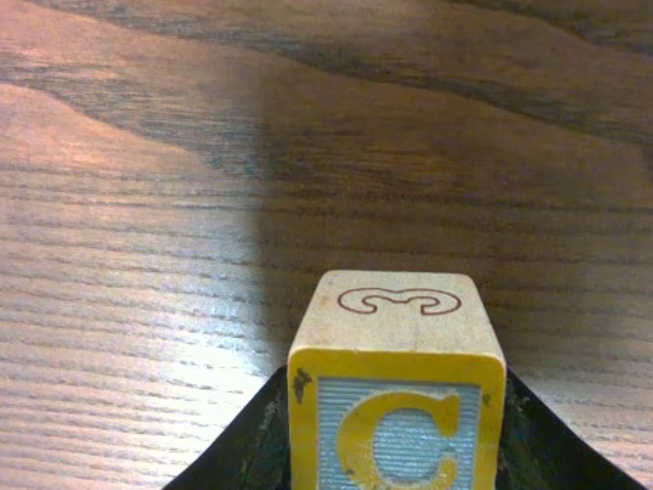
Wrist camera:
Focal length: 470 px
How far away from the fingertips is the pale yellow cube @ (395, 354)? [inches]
~1.2 in.
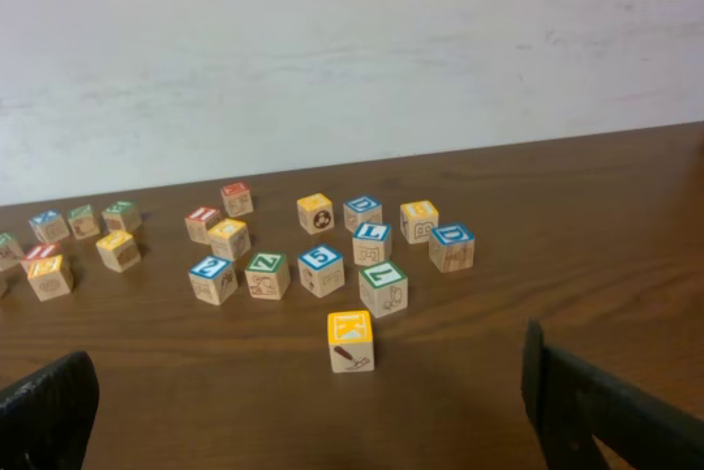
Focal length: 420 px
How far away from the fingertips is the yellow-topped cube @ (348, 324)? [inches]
~8.2 in.
